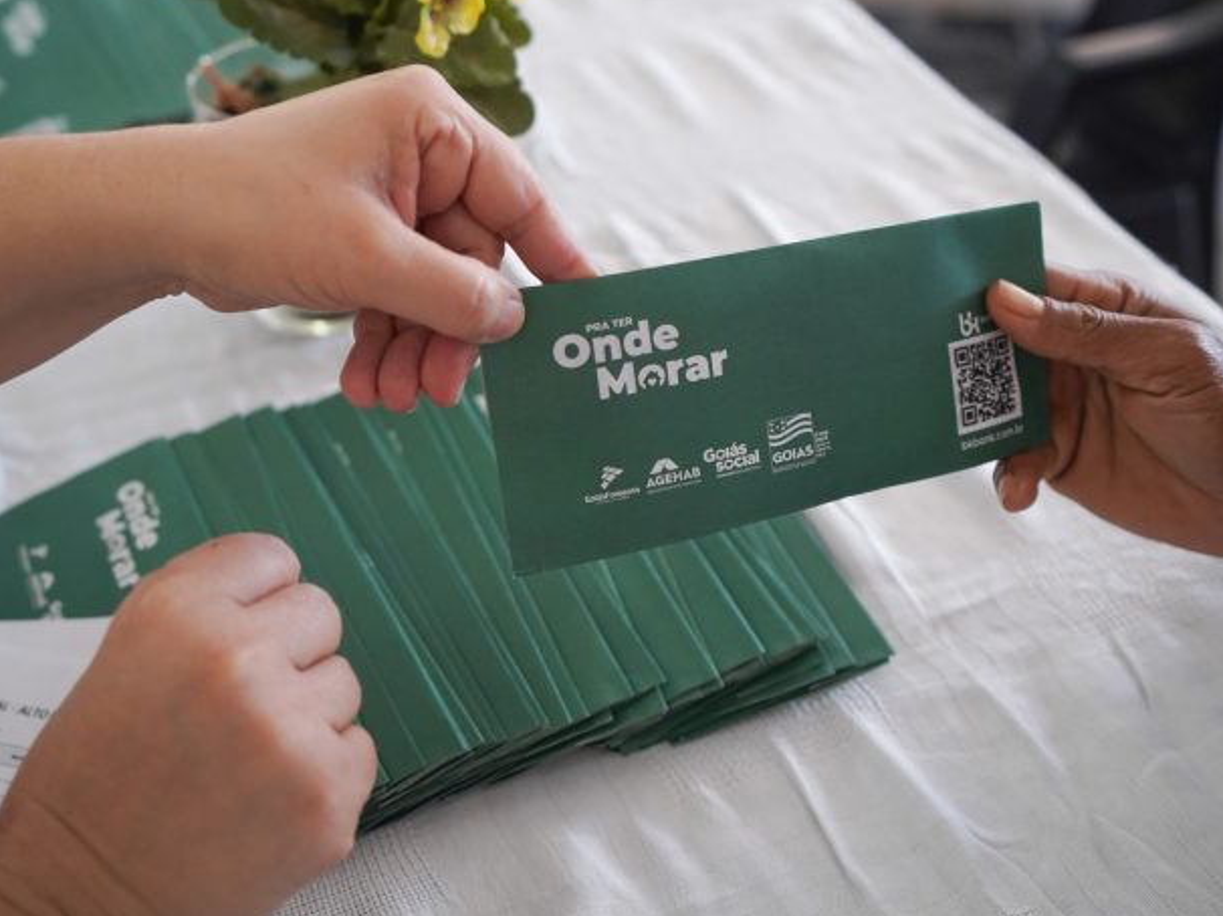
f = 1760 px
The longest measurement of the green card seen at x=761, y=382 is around twenty-two centimetres.
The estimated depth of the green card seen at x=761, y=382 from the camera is sixty-seven centimetres.
